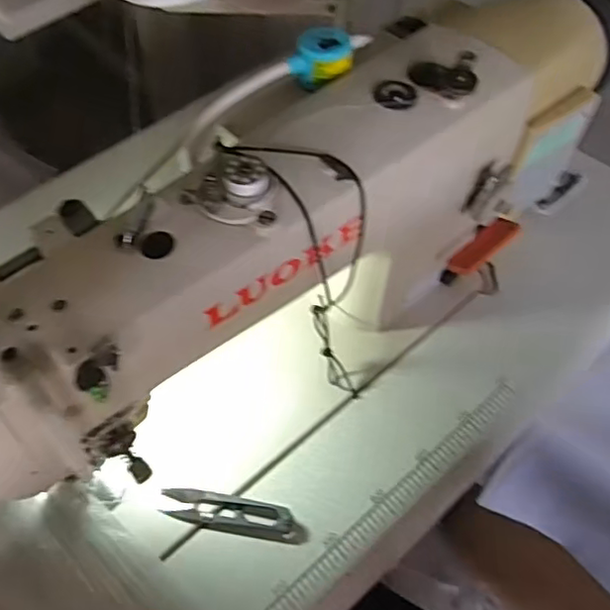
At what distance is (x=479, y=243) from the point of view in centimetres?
53.8

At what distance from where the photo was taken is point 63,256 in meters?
0.330

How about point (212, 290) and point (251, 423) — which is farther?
point (251, 423)

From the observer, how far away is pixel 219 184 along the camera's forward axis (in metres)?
0.349

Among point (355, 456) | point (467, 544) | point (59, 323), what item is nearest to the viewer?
point (59, 323)

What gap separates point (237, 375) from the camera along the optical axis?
0.521 m

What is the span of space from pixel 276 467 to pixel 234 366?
90 mm

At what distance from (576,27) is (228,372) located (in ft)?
1.344

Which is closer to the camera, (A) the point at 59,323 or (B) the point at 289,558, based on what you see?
(A) the point at 59,323

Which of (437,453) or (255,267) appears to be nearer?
(255,267)

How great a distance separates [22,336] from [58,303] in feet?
0.084

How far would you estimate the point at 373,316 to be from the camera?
0.541 metres

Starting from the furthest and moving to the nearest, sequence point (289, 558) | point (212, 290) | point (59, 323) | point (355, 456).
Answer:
point (355, 456) → point (289, 558) → point (212, 290) → point (59, 323)

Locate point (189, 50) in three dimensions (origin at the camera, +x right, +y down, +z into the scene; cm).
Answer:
(-24.3, -53.4, 120.7)

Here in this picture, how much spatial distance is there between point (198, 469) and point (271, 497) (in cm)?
6.3

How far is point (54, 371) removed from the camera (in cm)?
29.5

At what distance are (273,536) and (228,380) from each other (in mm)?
127

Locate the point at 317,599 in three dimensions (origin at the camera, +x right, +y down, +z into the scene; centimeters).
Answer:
(0.6, 21.2, 45.6)

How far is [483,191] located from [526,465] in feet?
1.805

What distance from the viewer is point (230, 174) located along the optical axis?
34.6cm

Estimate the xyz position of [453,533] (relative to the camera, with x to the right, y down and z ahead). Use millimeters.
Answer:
(268, 424, 1210)

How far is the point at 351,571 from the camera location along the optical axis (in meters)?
0.468

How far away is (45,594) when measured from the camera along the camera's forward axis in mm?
423
